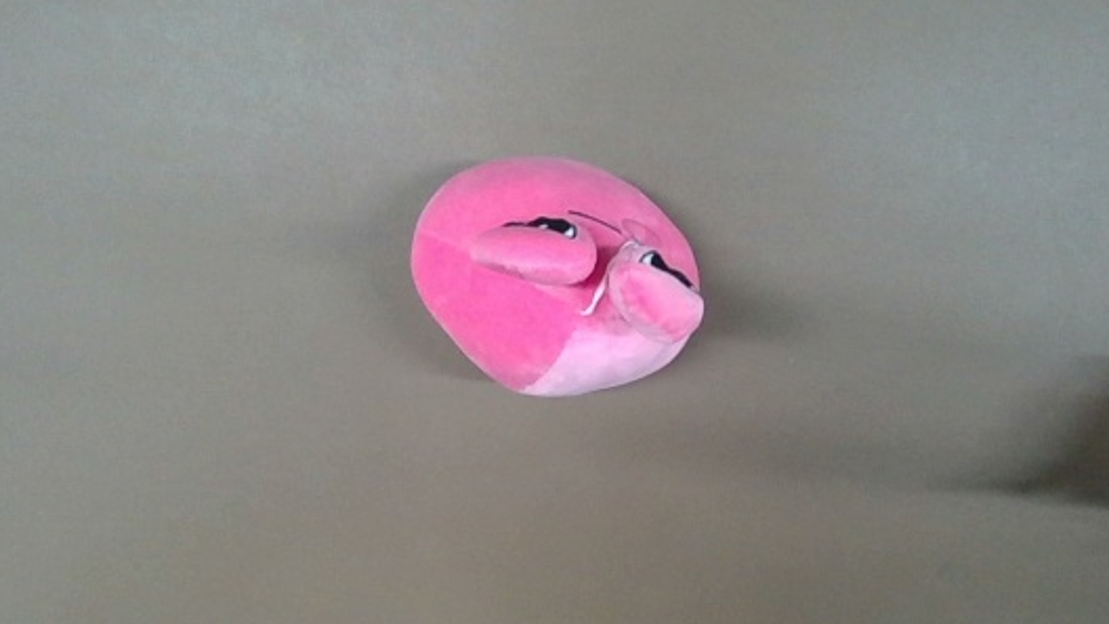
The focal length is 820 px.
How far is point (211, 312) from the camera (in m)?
0.59
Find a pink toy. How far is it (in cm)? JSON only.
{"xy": [561, 280], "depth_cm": 40.6}
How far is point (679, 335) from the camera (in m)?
0.42
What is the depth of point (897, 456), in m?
0.61
